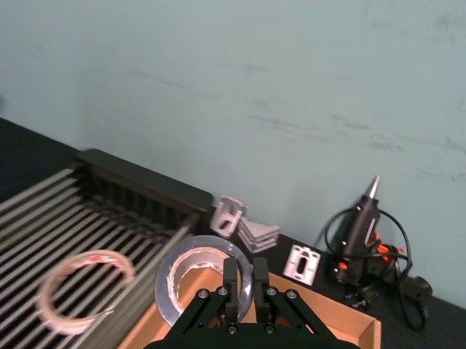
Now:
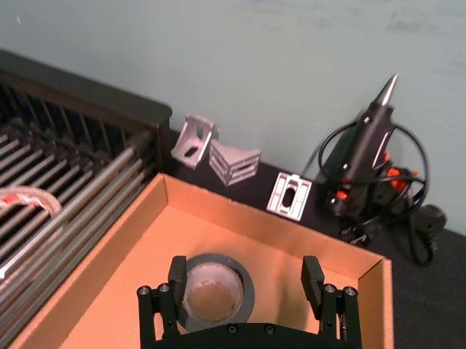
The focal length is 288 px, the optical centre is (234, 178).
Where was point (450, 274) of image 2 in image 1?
[441, 340]
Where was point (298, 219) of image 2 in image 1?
[310, 284]
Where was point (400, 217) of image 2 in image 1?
[392, 285]
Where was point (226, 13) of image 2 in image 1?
[255, 130]
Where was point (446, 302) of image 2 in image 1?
out of view
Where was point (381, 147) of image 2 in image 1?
[370, 230]
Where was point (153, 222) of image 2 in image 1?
[195, 282]
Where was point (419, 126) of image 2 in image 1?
[402, 213]
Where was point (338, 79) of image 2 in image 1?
[336, 177]
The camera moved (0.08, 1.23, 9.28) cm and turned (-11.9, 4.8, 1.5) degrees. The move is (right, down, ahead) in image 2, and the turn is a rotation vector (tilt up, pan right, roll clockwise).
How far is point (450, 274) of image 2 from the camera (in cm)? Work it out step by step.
Match in image 1: (441, 340)
Lens distortion: small
Without the rotation = (441, 340) rotated by (11.9, -4.8, -1.5) degrees = (394, 258)
Parallax in x = 394 - 450 = -56 px
Pixels from centre = 394 - 234 = 160 px
Depth = (focal length * move right - pixels from centre * move ahead) / parallax = (288 * 0.08 - 160 * 9.28) / (-56) = (23.04 - 1484.8) / (-56) = -1461.76 / (-56) = 26.1 cm
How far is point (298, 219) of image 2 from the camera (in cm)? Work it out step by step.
Match in image 1: (310, 284)
Lens distortion: small
Without the rotation = (310, 284) rotated by (11.9, -4.8, -1.5) degrees = (283, 217)
Parallax in x = 283 - 298 = -15 px
Pixels from centre = 283 - 234 = 49 px
Depth = (focal length * move right - pixels from centre * move ahead) / parallax = (288 * 0.08 - 49 * 9.28) / (-15) = (23.04 - 454.72) / (-15) = -431.68 / (-15) = 28.8 cm
